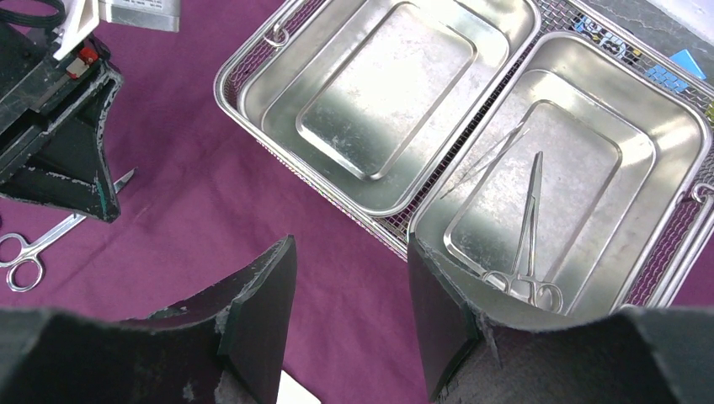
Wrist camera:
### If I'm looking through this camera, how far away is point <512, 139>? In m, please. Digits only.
0.329

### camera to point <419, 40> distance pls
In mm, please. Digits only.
348

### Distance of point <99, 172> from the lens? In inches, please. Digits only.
9.8

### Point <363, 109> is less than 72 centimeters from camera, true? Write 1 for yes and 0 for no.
1

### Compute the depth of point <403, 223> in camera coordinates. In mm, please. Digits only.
263

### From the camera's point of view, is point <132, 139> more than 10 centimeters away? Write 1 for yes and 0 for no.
1

